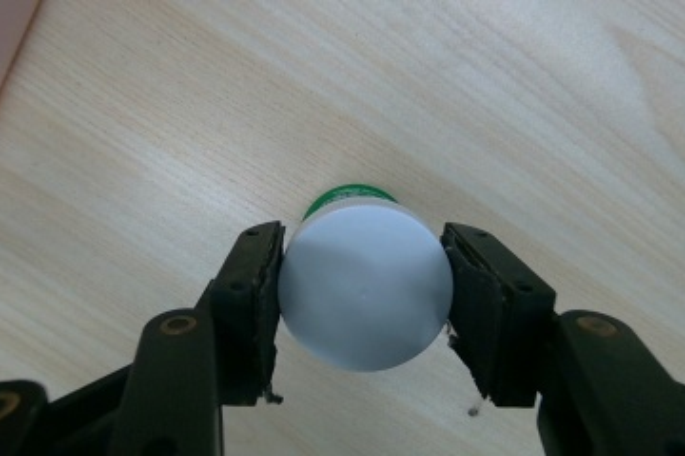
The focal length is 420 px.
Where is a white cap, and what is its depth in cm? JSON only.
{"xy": [364, 272], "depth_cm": 7.7}
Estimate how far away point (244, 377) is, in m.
0.072
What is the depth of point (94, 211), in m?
0.151
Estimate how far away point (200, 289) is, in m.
0.156
